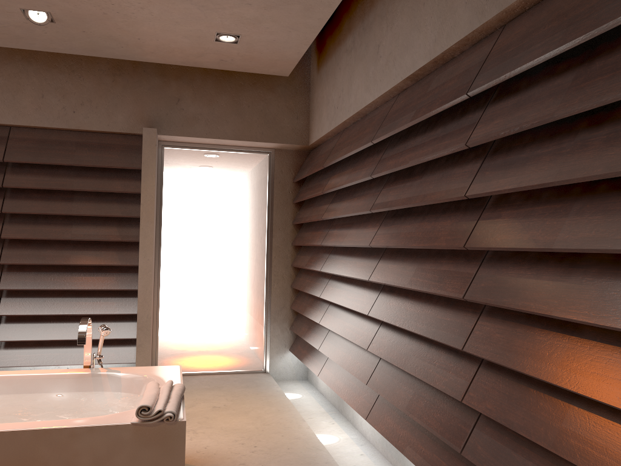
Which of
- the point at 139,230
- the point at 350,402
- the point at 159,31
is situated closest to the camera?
the point at 350,402

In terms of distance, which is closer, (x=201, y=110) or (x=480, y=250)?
(x=480, y=250)

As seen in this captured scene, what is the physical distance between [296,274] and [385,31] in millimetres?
2438

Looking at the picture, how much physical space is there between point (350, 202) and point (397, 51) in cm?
97

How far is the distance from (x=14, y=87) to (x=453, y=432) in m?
3.91

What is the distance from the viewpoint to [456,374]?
6.88 feet

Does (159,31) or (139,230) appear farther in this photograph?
(139,230)

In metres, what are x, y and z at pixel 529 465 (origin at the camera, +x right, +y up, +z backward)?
(0.68, -0.72, -1.67)

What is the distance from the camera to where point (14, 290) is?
4.06 metres

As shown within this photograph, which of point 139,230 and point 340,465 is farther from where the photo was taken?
point 139,230

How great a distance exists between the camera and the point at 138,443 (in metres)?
1.89

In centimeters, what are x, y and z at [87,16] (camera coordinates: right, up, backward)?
(-135, 132, -326)

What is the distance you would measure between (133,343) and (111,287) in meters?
0.49

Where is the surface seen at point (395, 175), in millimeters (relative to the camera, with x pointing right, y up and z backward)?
(457, 308, -2886)

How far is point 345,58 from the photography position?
12.1 ft

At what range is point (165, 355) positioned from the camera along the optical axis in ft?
15.0

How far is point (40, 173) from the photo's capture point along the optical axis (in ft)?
13.4

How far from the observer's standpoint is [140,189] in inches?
166

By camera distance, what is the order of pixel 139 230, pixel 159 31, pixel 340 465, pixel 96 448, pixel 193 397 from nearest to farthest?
pixel 96 448
pixel 340 465
pixel 159 31
pixel 193 397
pixel 139 230

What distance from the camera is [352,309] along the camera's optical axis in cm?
319

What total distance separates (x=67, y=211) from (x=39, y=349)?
41.9 inches

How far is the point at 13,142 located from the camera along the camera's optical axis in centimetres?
406

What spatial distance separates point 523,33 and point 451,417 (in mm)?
1450
